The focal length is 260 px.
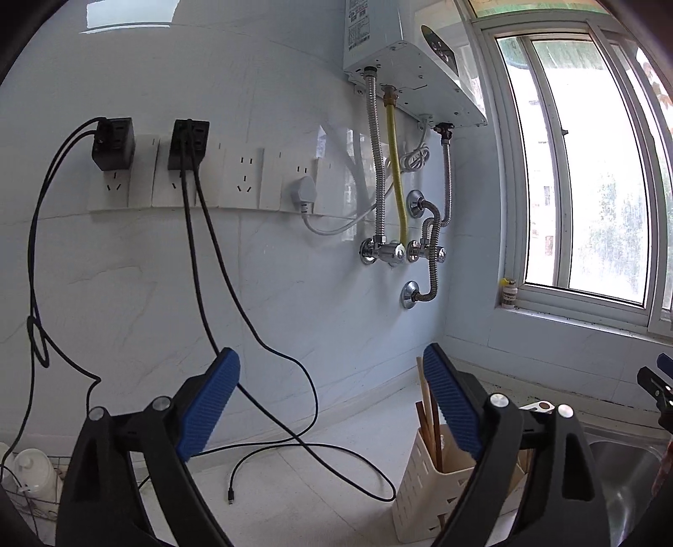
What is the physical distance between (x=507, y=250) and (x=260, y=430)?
2.448ft

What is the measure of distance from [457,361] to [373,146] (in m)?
0.635

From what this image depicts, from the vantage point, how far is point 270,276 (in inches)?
14.11

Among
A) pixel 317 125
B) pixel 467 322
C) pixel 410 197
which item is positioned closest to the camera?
pixel 317 125

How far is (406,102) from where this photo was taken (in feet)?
1.414

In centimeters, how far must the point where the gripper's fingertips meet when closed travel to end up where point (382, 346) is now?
44.2

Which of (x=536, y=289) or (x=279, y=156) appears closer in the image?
(x=279, y=156)

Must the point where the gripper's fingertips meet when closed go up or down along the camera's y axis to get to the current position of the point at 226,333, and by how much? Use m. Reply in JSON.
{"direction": "down", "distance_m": 0.035}

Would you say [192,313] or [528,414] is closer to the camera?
[528,414]

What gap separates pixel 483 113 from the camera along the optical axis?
40.0 cm

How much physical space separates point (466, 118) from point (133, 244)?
25.92 inches

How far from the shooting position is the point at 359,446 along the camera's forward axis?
40.8cm

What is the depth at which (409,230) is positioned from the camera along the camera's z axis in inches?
21.32

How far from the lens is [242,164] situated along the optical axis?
0.973ft

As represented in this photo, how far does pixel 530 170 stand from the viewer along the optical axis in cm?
54.8

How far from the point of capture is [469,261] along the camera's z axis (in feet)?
2.158

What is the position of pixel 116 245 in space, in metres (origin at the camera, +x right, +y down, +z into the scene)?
(-0.251, -0.044, 0.220)

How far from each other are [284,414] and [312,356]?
0.393 feet

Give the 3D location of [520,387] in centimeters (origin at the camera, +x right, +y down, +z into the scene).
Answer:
(50.9, 28.5, 52.5)

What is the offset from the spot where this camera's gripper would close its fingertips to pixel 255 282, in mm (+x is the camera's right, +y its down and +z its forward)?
(-107, -34, 215)

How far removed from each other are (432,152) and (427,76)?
264 millimetres

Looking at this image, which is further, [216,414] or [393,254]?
[393,254]

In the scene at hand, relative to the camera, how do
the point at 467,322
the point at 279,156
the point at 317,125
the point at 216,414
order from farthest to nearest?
the point at 467,322 > the point at 317,125 > the point at 279,156 > the point at 216,414

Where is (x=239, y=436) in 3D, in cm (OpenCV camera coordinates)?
(-15.5, 25.6, 35.7)

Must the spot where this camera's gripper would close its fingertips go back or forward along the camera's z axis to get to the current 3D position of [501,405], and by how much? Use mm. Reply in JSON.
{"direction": "back", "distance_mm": 66}

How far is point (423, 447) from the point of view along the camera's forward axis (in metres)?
0.208

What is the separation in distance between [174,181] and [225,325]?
7.85 inches
